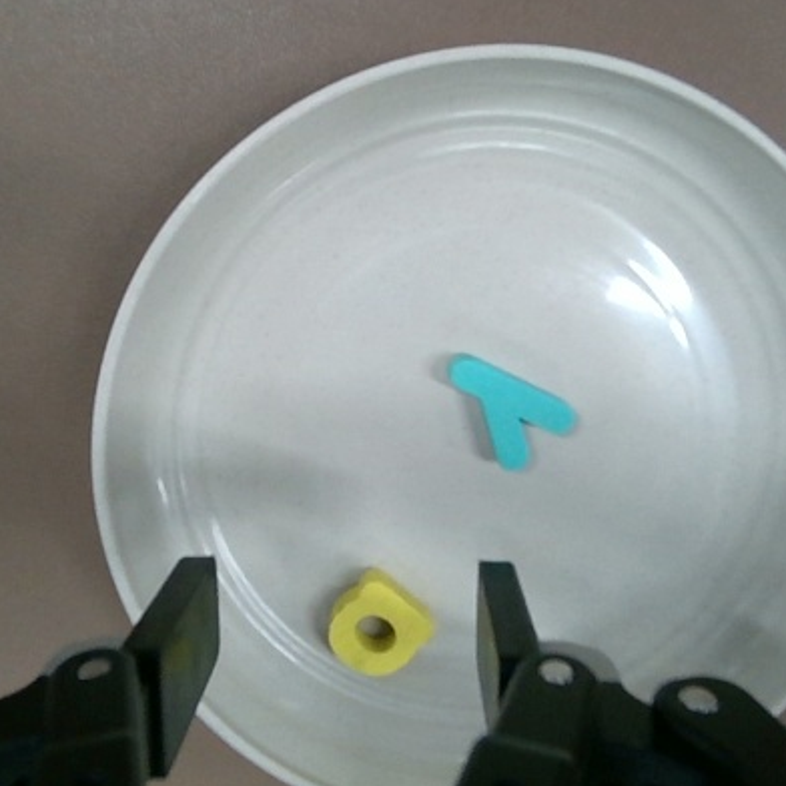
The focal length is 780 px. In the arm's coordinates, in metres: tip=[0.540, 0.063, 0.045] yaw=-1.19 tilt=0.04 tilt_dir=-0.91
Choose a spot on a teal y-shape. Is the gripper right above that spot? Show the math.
Teal y-shape: at (514, 406)
Spot straight below the gripper: (354, 522)
Error right in the image: about 0.042 m
Error up in the image: about 0.033 m
Image right, in the arm's axes = (cos(yaw), sin(yaw)) = (cos(-1.19), sin(-1.19)) = (0.372, -0.928)
Image up, in the arm's axes = (-sin(yaw), cos(yaw)) = (0.928, 0.372)
Move = error right * image right + error up * image up = 0.042 * (0.372, -0.928) + 0.033 * (0.928, 0.372) = (0.046, -0.027) m
New position = tip + move = (0.540, 0.063) + (0.046, -0.027) = (0.586, 0.036) m
Distance to move = sqrt(0.046^2 + (-0.027)^2) = 0.053 m
Lined up (within 0.02 m)? 0.053 >= 0.02, so no
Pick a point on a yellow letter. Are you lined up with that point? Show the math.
Yellow letter: at (375, 620)
Spot straight below the gripper: (354, 522)
Error right in the image: about 0.005 m
Error up in the image: about -0.028 m
Image right, in the arm's axes = (cos(yaw), sin(yaw)) = (cos(-1.19), sin(-1.19)) = (0.372, -0.928)
Image up, in the arm's axes = (-sin(yaw), cos(yaw)) = (0.928, 0.372)
Move = error right * image right + error up * image up = 0.005 * (0.372, -0.928) + (-0.028) * (0.928, 0.372) = (-0.024, -0.015) m
New position = tip + move = (0.540, 0.063) + (-0.024, -0.015) = (0.516, 0.048) m
Distance to move = sqrt((-0.024)^2 + (-0.015)^2) = 0.028 m
Lined up (within 0.02 m)? 0.028 >= 0.02, so no
